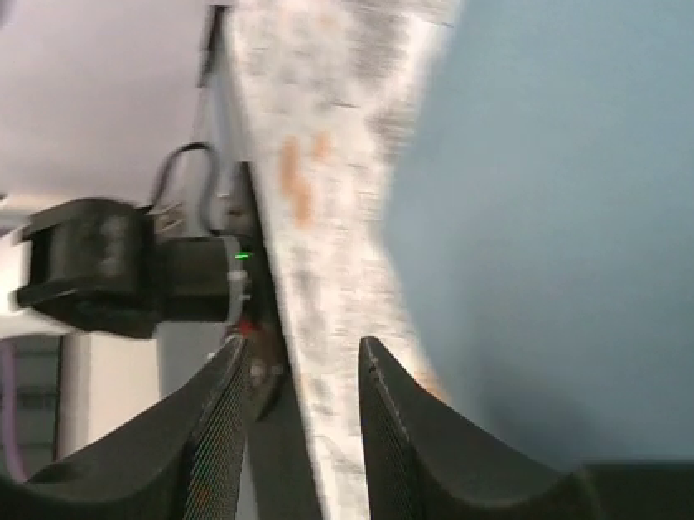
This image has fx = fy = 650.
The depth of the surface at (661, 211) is 0.149 metres.
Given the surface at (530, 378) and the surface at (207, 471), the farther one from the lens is the surface at (530, 378).
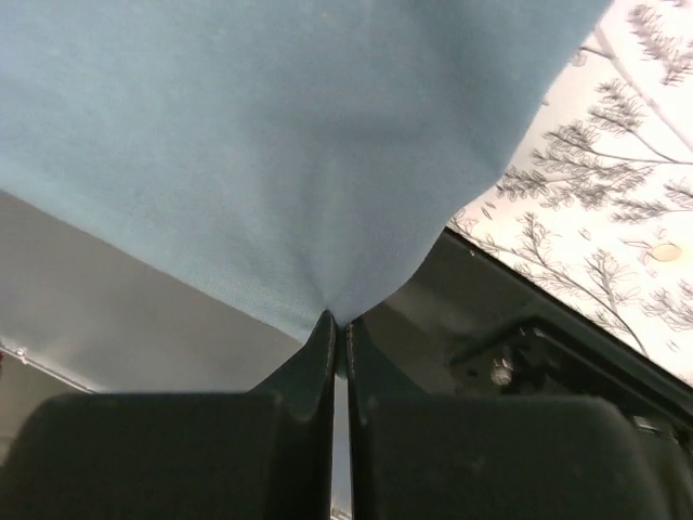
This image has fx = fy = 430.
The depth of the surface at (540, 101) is 0.133 metres.
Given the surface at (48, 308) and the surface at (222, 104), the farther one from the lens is the surface at (48, 308).
